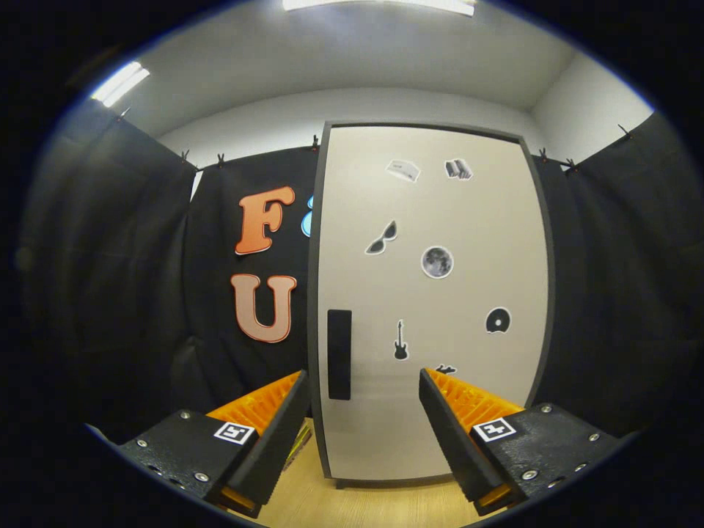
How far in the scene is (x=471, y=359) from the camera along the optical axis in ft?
0.880

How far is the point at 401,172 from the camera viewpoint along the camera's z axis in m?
0.308

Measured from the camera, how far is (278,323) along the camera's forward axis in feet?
2.611

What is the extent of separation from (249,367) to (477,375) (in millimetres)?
835

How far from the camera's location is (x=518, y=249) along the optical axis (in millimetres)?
276

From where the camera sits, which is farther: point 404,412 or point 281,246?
point 281,246

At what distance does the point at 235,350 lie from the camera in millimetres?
812

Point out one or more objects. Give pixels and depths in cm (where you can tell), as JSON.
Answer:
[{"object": "dark vertical handle", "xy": [339, 353], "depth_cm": 26.5}, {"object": "wooden floor", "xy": [360, 506]}, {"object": "shoe cabinet", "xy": [434, 301], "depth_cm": 28.4}]

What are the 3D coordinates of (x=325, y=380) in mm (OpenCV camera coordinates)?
(-36, 172, 278)

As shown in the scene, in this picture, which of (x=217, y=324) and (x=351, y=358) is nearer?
(x=351, y=358)

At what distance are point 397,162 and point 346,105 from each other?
1.079 metres

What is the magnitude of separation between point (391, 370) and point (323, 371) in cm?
8.8

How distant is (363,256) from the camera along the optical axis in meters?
0.300

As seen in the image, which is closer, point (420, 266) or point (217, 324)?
point (420, 266)

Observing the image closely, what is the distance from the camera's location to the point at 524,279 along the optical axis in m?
0.270

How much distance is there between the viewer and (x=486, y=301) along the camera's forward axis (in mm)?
275

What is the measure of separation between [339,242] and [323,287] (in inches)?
2.72

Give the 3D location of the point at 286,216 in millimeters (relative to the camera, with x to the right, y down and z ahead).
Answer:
(-241, -199, 845)
